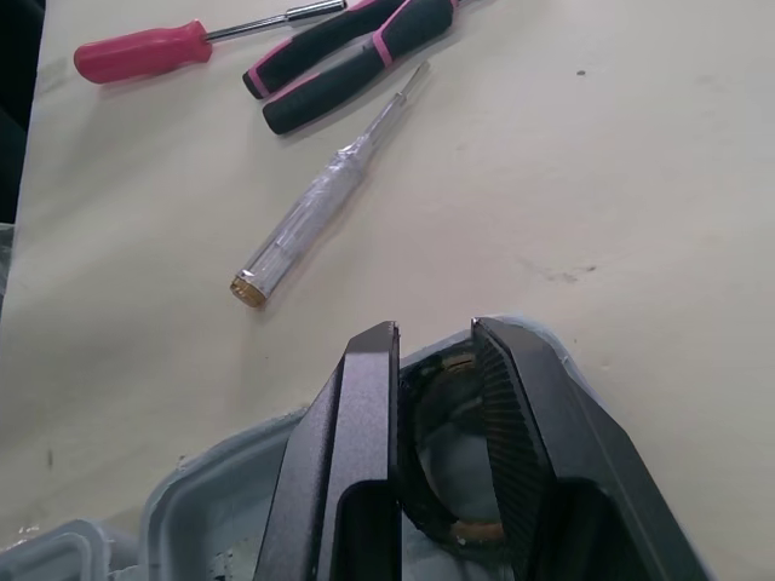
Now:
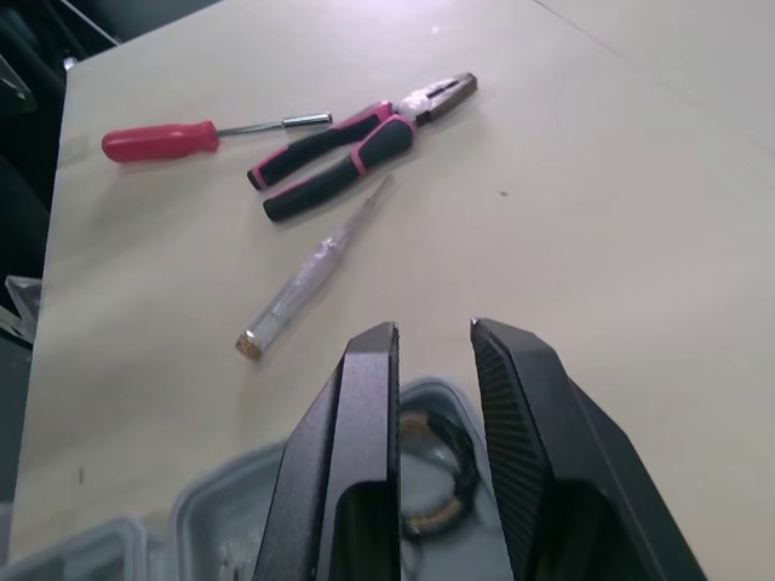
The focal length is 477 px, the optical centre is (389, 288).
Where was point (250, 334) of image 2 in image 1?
[248, 273]
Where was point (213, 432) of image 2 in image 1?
[206, 402]
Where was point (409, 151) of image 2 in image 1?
[450, 31]
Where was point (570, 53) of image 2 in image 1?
out of view
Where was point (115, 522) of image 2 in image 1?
[71, 527]
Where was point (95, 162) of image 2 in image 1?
[74, 87]
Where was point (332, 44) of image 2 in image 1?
out of view
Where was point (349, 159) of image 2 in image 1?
[371, 47]
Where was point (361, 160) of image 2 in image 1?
[387, 47]
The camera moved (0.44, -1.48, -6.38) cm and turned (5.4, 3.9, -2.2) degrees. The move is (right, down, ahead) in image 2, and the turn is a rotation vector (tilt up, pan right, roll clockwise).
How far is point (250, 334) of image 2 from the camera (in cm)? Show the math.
In image 1: (248, 273)
Lens distortion: small
With the camera's turn undone = (248, 273) rotated by (-5.4, -3.9, 2.2) degrees = (212, 312)
Disparity in x = 212 - 250 = -38 px
Pixels from centre = 212 - 389 = -177 px
Depth = (focal length * move right - pixels from centre * move ahead) / disparity = (477 * 0.44 - (-177) * (-6.38)) / (-38) = (209.88 - 1129.26) / (-38) = -919.38 / (-38) = 24.2 cm
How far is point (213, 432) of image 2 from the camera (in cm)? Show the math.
In image 1: (206, 402)
Lens distortion: small
With the camera's turn undone = (206, 402) rotated by (-5.4, -3.9, 2.2) degrees = (157, 447)
Disparity in x = 157 - 213 = -56 px
Pixels from centre = 157 - 389 = -232 px
Depth = (focal length * move right - pixels from centre * move ahead) / disparity = (477 * 0.44 - (-232) * (-6.38)) / (-56) = (209.88 - 1480.16) / (-56) = -1270.28 / (-56) = 22.7 cm
